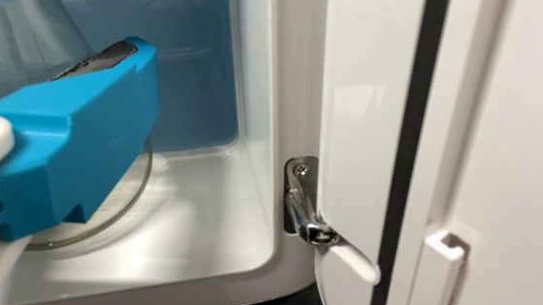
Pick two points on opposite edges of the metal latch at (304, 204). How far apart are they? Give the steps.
Real size ≈ 2.9 cm
Edges: (291, 160), (316, 244)
Size in pixels = √((316 - 291)² + (244 - 160)²) = 88 px
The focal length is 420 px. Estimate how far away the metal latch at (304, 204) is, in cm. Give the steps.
Distance from the camera = focal length · real size / size in pixels = 420 · 2.9 / 88 = 13.8 cm
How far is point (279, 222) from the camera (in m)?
0.16
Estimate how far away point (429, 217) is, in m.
0.10
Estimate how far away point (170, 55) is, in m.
0.22
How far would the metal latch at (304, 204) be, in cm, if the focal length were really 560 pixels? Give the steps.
Distance from the camera = focal length · real size / size in pixels = 560 · 2.9 / 88 = 18.5 cm
